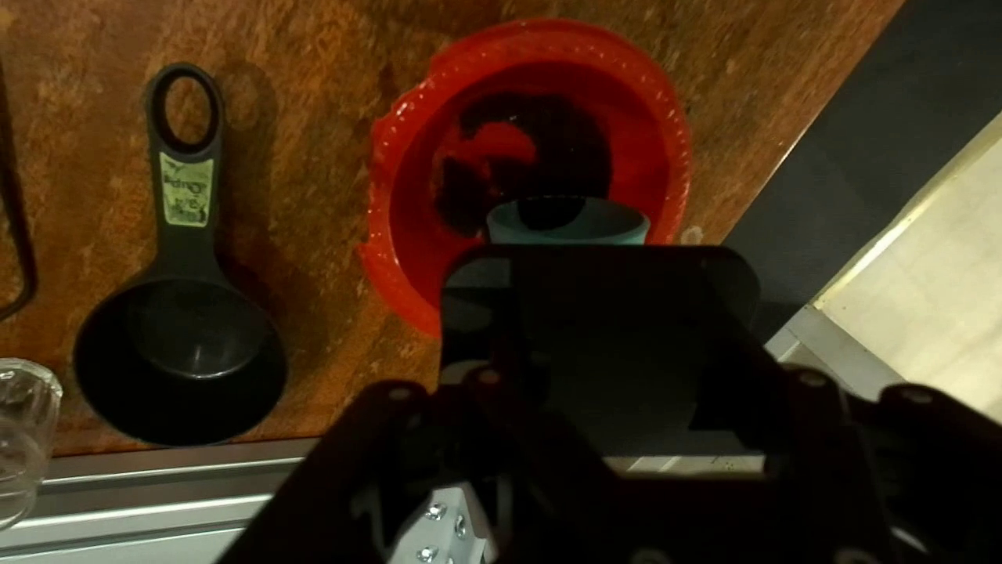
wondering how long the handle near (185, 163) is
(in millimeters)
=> around 79 mm
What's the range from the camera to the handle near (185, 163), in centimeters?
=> About 20.2 cm.
